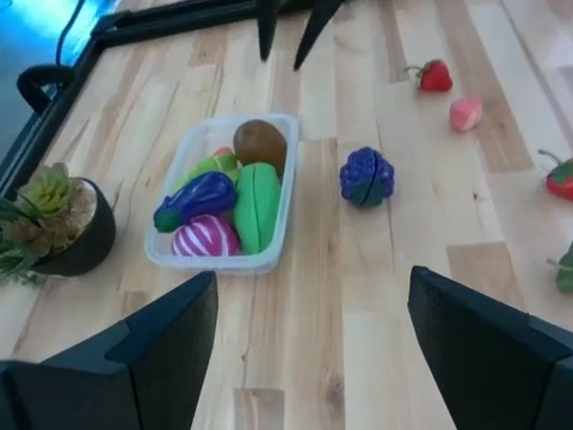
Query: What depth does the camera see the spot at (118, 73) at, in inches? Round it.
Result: 24 in
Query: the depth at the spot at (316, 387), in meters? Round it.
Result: 0.28 m
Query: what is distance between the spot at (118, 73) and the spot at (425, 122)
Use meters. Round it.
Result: 0.48 m
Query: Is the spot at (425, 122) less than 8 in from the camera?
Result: nope
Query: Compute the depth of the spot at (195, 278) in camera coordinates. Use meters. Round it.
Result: 0.10 m
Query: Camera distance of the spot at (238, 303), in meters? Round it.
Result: 0.34 m
